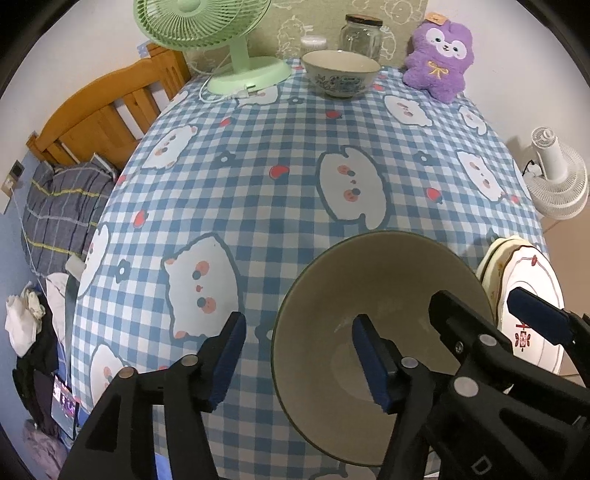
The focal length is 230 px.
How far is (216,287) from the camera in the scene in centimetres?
19.8

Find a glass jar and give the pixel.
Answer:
(360, 37)

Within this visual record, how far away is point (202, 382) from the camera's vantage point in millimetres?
64

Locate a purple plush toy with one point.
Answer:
(439, 59)

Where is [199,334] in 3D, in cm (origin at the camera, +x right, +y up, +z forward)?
(-8.9, -7.0, 18.3)

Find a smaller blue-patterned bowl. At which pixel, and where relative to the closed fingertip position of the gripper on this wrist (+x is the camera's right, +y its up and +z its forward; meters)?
(341, 78), offset (0.061, 0.284, 0.107)

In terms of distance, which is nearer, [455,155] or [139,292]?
[139,292]

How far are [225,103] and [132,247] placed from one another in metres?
0.28

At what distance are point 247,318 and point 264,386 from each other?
0.06 metres

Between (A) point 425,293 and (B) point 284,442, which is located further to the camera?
(B) point 284,442

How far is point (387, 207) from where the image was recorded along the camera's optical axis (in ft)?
0.73

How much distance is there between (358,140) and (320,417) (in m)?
0.30

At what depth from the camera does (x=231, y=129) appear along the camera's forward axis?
278 mm

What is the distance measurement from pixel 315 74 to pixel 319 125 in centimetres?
8.9

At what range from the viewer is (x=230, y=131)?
0.907 ft

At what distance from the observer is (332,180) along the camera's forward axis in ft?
0.78

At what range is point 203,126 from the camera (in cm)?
28.7

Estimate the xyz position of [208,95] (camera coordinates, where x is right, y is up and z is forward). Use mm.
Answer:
(-172, 311, 327)

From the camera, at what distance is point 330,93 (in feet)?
0.94

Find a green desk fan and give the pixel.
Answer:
(241,58)

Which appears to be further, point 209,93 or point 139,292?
point 209,93
